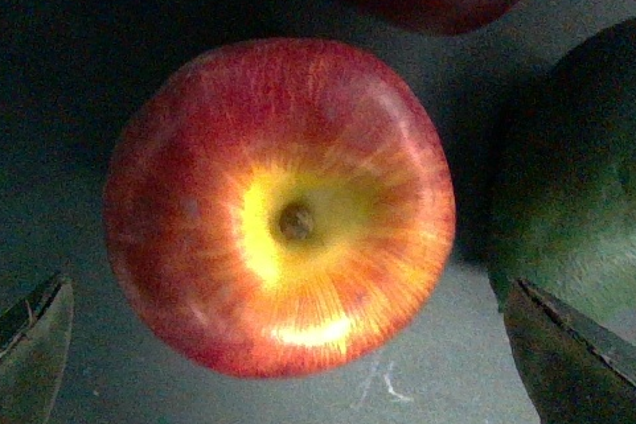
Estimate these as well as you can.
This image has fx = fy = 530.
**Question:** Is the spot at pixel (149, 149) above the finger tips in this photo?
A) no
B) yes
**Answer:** B

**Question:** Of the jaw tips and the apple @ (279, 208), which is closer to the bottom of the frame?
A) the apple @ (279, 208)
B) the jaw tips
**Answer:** B

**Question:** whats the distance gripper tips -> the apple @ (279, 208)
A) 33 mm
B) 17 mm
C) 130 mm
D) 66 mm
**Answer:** B

